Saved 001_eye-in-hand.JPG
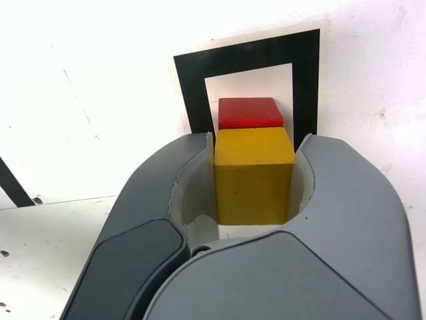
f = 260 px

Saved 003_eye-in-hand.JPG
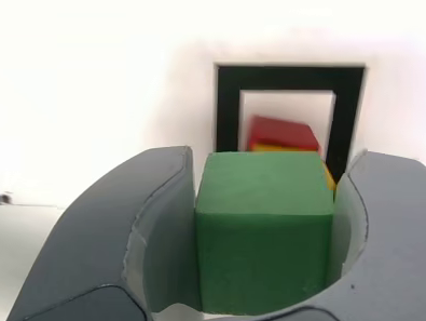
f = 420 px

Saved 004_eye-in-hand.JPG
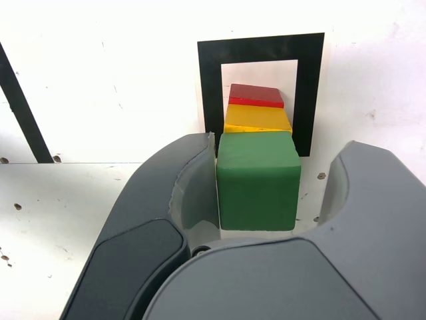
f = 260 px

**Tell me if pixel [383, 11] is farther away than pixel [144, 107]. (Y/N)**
N

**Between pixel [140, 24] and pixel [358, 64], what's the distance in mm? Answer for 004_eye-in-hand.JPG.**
They're about 175 millimeters apart.

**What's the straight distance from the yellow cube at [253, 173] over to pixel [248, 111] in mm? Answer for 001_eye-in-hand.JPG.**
I'd say 64 millimeters.

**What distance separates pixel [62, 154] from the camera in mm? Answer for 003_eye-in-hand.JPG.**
306 millimeters.

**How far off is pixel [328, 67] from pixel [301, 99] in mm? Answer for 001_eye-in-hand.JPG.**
roughly 27 millimeters

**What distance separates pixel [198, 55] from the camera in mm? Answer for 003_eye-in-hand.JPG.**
Roughly 277 millimeters.

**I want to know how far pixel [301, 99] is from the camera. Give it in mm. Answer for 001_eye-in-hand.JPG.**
The camera is 191 millimeters from pixel [301, 99].

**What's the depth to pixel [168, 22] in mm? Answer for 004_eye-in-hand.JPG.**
I'd estimate 201 millimeters.

